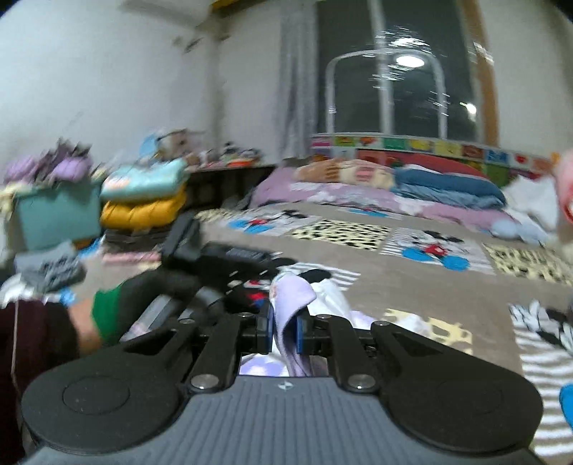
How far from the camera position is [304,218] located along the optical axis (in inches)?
39.87

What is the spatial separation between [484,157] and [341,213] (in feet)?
3.409

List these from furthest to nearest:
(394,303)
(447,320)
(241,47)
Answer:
1. (241,47)
2. (394,303)
3. (447,320)

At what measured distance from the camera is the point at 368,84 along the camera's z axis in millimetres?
1510

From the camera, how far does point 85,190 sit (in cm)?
99.8

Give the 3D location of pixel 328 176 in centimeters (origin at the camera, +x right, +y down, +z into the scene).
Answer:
(25.0, -35.7, 141.1)

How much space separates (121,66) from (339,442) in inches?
84.13

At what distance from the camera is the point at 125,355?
6.0cm

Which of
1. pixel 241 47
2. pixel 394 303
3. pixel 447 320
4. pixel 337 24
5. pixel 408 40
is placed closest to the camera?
pixel 447 320

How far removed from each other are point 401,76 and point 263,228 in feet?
4.708

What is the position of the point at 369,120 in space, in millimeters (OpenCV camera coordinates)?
(575, -817, 1588)

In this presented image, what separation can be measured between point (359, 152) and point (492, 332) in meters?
1.552

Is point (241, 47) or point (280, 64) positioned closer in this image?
point (280, 64)

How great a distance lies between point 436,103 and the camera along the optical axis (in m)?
1.314

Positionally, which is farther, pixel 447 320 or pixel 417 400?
pixel 447 320

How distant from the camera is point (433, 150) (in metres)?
1.372

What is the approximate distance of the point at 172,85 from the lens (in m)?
1.710

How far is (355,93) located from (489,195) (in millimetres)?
1125

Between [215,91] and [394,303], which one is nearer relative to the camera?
[394,303]

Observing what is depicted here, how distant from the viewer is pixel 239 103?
6.635ft

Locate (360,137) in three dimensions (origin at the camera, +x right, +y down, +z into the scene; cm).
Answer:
(51.1, -68.7, 160.8)

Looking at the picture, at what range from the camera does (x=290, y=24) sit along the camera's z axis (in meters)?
1.486

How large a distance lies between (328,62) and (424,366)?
2.053 meters
